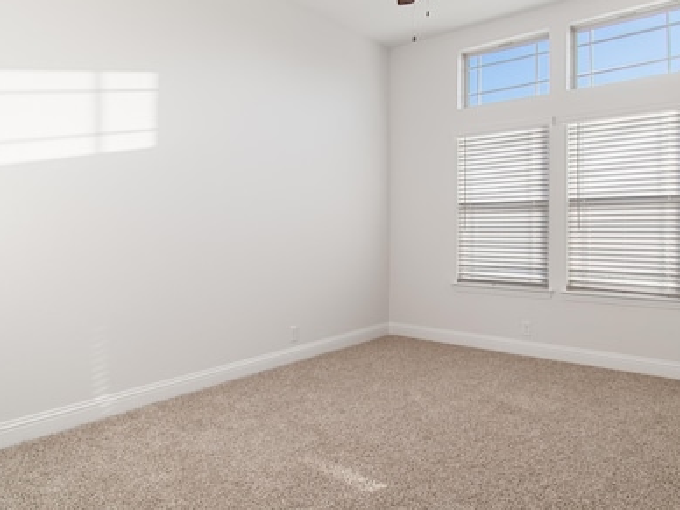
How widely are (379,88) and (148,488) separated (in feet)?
13.0

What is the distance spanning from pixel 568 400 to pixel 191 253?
261 centimetres

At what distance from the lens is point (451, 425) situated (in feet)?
9.37

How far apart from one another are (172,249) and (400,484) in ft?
6.78

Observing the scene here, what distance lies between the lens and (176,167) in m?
3.41

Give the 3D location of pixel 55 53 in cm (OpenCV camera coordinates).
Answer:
(-153, -110, 282)

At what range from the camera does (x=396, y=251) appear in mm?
5157

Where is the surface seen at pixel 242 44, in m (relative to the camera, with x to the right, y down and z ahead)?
(-0.71, -1.56, 3.77)

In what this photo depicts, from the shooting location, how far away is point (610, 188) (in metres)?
3.83

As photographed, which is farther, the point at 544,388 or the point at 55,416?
the point at 544,388

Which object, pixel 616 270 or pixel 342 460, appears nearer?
pixel 342 460

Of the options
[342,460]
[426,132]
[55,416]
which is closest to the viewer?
[342,460]

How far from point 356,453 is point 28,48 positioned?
265 cm

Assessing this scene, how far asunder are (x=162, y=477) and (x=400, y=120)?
3.81 m

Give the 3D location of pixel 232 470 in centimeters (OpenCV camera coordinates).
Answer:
(-47, 96, 240)

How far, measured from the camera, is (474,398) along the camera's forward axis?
3274mm

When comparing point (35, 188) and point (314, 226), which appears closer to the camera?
point (35, 188)

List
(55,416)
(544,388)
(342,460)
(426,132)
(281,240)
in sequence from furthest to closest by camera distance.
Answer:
(426,132) → (281,240) → (544,388) → (55,416) → (342,460)

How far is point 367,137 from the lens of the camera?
4.89m

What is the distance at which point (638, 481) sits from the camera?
85.3 inches

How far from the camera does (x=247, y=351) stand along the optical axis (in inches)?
155

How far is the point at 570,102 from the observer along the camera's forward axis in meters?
3.96

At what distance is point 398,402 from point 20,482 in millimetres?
1951
